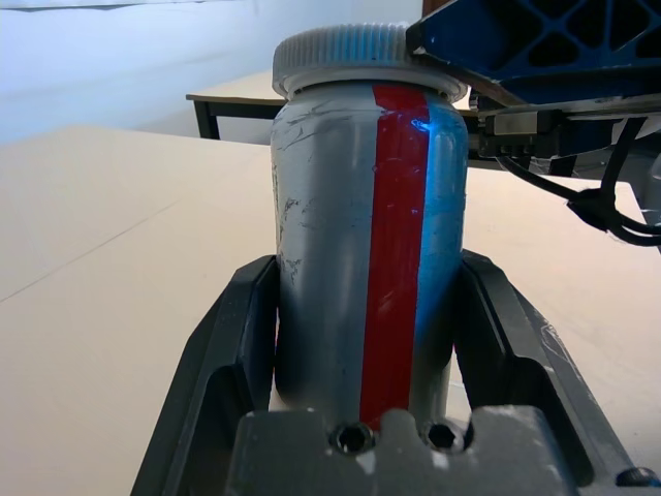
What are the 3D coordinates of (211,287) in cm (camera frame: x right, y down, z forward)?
(-12.3, 3.6, 40.7)

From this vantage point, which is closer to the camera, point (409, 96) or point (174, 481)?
point (174, 481)

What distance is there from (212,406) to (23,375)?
320 millimetres

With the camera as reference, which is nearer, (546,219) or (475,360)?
(475,360)

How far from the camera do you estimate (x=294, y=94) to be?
100 millimetres

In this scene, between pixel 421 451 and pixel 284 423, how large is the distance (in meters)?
0.021

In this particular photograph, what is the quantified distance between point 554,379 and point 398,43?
0.075 metres

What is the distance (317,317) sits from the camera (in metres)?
0.098

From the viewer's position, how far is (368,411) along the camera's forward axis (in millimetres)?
98

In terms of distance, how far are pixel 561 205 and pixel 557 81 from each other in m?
0.543

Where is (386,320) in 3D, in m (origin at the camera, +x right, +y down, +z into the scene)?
(0.012, 0.016, 0.096)

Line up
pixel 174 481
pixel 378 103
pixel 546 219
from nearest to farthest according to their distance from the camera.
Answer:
pixel 174 481 → pixel 378 103 → pixel 546 219

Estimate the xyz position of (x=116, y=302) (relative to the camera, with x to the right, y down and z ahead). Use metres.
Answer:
(-0.207, 0.048, 0.383)

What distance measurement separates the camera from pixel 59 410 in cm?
28.0

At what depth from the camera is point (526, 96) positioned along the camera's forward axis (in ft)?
0.330

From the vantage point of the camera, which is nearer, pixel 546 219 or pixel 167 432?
pixel 167 432

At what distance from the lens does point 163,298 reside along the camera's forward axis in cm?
39.1

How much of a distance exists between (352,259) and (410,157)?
2.6 centimetres

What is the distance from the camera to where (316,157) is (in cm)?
9.2

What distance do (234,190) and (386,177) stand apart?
1.832 feet

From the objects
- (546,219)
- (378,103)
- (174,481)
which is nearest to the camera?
(174,481)

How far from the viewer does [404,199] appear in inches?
3.60

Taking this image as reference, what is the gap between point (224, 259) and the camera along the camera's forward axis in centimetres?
45.0
